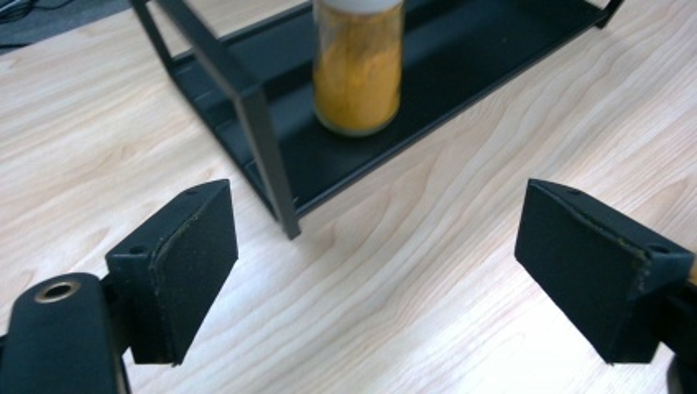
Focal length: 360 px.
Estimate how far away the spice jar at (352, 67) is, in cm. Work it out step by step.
True span ~ 6.2 cm
Edges: (314, 67), (400, 69)
Apparent span = sqrt((400 - 314)**2 + (69 - 67)**2) = 86 px
Depth = focal length * true span / apparent span = 360 * 6.2 / 86 = 26.0 cm
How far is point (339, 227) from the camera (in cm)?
24.8
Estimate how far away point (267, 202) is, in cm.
25.2
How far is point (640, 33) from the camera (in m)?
0.367
